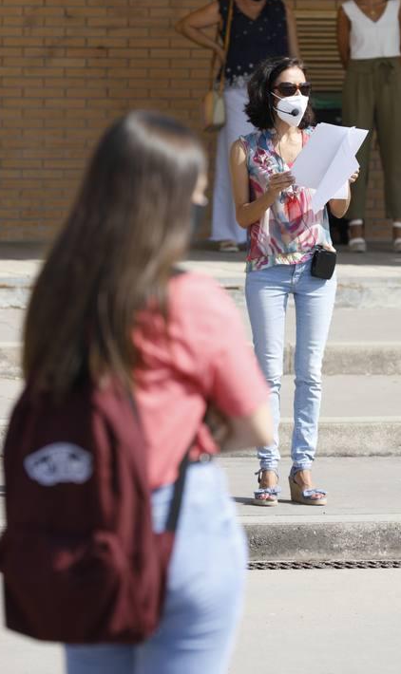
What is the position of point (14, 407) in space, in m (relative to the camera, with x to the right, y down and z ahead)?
(-0.33, 0.13, 5.72)

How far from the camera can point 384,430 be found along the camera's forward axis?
55.4ft

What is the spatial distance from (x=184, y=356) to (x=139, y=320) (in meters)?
0.16

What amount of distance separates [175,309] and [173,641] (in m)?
0.60

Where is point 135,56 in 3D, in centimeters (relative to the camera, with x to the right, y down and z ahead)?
(-55, -239, 2745)

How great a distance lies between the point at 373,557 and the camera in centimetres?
1387

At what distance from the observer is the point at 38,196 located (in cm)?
2757

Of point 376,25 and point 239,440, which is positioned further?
point 376,25

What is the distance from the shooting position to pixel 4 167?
27566 mm

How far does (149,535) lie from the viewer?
5.56m

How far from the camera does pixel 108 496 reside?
5486 millimetres

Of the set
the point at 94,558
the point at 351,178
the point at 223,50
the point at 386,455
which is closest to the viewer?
the point at 94,558

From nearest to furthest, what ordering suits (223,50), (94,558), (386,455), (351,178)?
(94,558), (351,178), (386,455), (223,50)

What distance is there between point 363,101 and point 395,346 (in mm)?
6393

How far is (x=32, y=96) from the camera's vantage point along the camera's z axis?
90.4 feet

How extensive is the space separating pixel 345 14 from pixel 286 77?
1182 cm

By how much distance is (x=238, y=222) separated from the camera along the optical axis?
13740 millimetres

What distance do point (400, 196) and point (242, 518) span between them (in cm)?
1256

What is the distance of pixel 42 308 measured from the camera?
572 cm

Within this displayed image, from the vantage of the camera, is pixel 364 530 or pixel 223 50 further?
pixel 223 50

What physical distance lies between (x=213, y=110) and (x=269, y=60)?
35.2ft

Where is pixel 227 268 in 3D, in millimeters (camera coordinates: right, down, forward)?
(194, -493, 23138)
